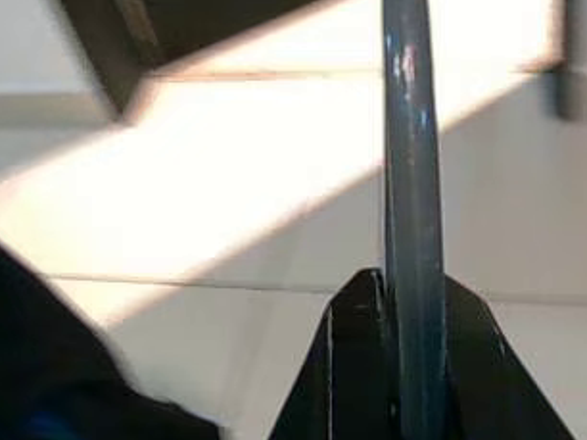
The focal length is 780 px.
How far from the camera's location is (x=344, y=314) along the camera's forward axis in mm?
89

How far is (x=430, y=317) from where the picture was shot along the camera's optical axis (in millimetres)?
74

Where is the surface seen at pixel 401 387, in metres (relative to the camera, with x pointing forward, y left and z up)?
(0.075, -0.010, -0.016)

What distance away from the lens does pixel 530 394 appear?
0.078 m

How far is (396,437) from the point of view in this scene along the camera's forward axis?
7.3 centimetres

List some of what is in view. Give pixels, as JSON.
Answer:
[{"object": "grey hanger", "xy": [399, 81]}]

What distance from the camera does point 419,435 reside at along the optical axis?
0.240 ft

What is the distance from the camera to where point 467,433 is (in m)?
0.071

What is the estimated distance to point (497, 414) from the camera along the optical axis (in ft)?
0.244

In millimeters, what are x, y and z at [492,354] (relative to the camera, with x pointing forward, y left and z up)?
(82, -21, -14)

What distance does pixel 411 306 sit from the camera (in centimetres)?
7.4
